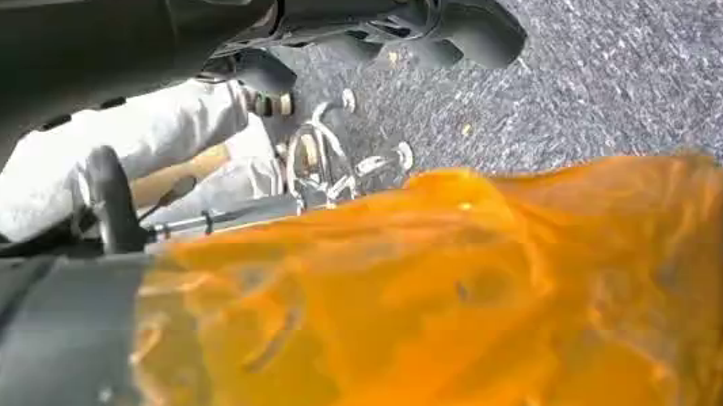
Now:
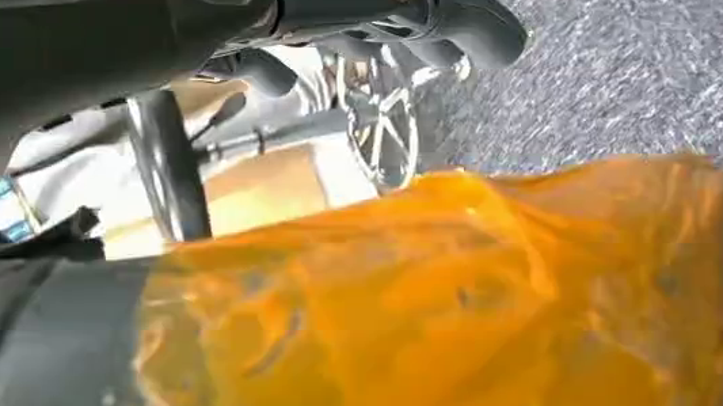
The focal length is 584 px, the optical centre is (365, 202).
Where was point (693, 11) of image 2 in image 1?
[606, 111]
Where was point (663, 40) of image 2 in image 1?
[582, 136]
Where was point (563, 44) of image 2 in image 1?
[496, 138]
